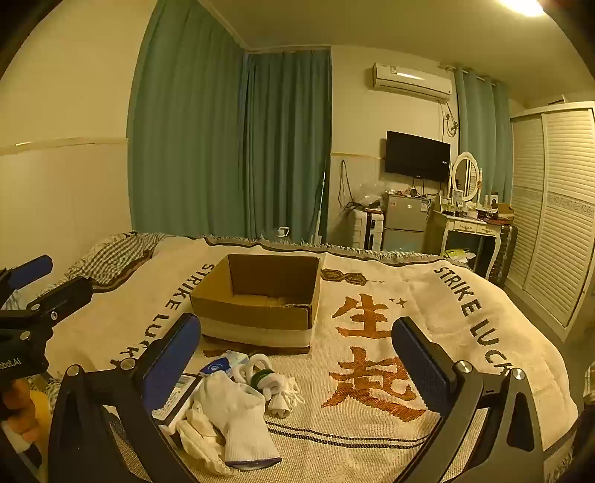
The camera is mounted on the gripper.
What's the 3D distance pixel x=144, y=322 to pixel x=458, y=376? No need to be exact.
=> 57 cm
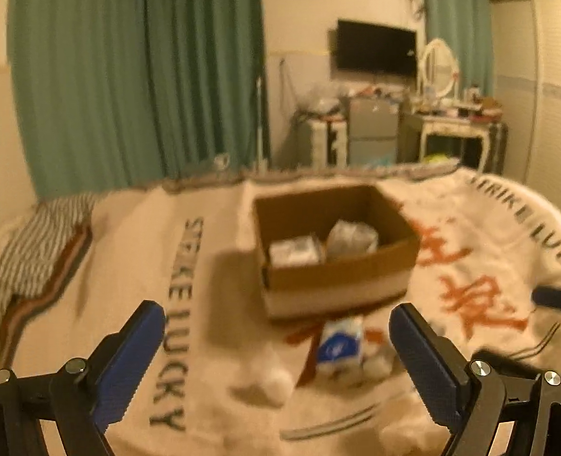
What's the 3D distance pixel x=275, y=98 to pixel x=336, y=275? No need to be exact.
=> 211 cm
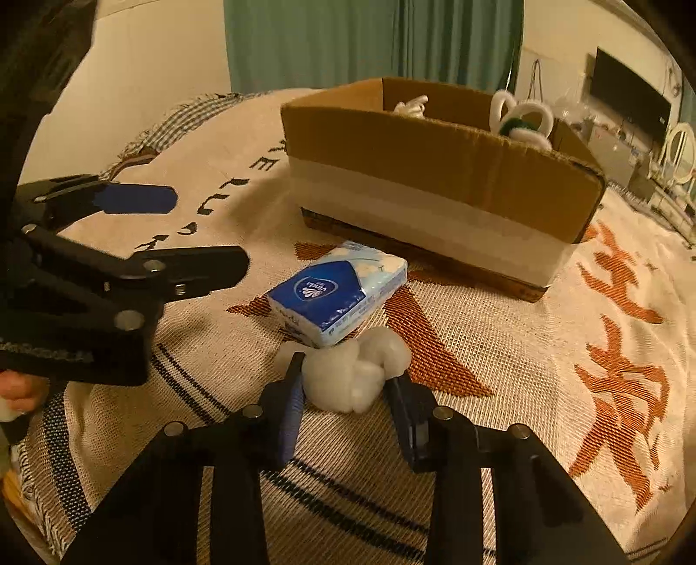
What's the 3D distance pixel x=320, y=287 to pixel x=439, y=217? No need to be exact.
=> 8 cm
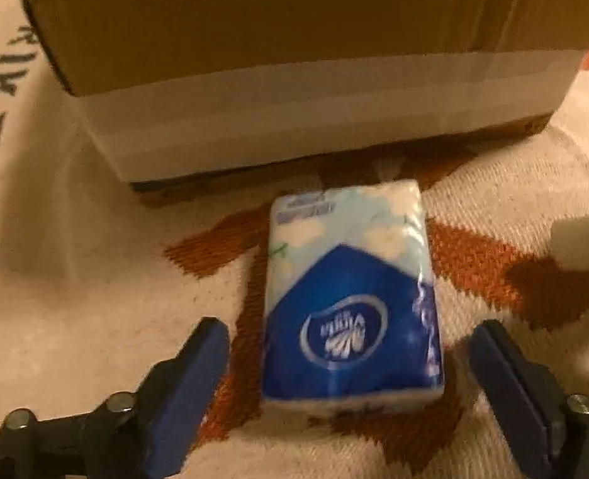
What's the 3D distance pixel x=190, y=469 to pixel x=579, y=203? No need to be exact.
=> 19 cm
